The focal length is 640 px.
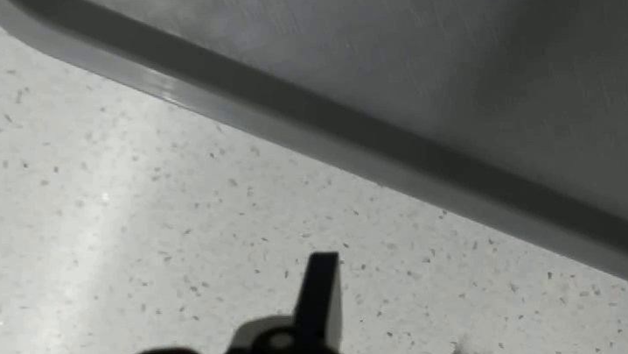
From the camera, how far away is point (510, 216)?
23.8 centimetres

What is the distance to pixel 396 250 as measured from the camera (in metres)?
0.27

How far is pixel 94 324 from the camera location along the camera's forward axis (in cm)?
29.0

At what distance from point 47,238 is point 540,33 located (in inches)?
8.46

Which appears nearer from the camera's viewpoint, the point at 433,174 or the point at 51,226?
the point at 433,174

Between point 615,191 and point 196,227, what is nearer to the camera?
point 615,191

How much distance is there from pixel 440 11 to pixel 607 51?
0.214 feet

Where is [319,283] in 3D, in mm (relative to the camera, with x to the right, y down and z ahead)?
(1, 23, 136)

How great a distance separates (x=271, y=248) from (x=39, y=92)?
10.7 cm

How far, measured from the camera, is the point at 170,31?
0.25 metres

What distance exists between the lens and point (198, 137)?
10.27 inches

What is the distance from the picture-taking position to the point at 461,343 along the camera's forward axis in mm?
277

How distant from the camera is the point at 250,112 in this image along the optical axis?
23.6 centimetres

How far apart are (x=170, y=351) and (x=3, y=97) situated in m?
0.19

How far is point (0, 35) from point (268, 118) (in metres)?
0.11

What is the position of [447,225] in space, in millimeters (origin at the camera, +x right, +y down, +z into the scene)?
(56, 20, 261)

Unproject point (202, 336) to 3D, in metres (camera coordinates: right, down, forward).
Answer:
(-0.048, 0.070, 0.287)

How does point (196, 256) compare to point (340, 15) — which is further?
point (196, 256)

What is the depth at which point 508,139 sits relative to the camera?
0.805ft

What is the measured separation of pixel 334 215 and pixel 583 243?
10.1cm

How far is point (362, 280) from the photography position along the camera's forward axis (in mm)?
272
